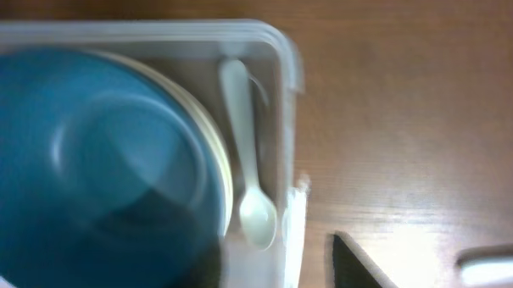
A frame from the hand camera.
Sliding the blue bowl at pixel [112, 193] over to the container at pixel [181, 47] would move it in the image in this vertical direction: up.
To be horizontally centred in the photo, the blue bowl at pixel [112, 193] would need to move right.
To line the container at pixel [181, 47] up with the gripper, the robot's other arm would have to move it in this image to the right.
